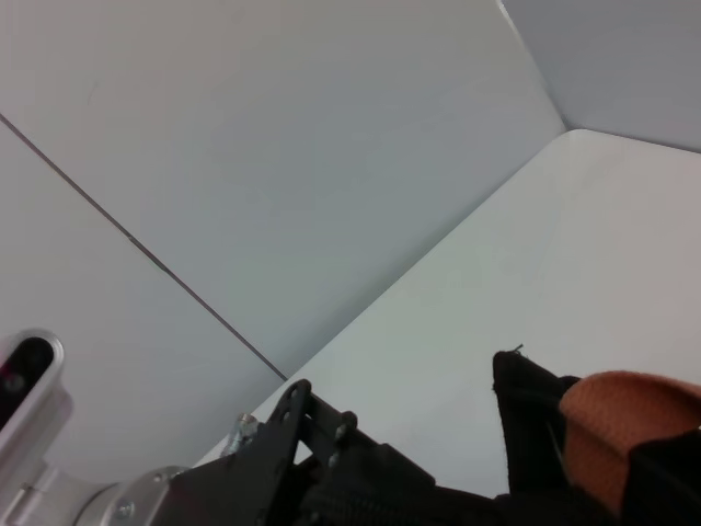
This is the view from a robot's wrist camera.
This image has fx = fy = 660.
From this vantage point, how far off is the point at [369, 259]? about 0.703 m
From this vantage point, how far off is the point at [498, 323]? about 0.554 m
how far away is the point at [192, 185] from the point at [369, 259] about 0.200 m
